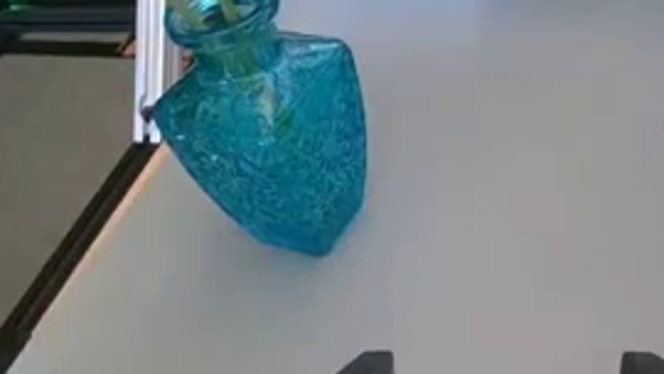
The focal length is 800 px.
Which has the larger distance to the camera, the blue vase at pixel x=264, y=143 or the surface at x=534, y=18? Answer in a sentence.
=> The surface at x=534, y=18, it's more distant.
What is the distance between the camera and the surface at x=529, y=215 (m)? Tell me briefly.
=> Looks like 0.365 m.
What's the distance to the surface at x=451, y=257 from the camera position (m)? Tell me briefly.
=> Around 0.363 m.
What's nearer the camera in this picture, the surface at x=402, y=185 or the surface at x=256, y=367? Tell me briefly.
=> The surface at x=256, y=367, by the look of it.
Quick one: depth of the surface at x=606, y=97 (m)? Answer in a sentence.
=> The depth is 0.399 m.
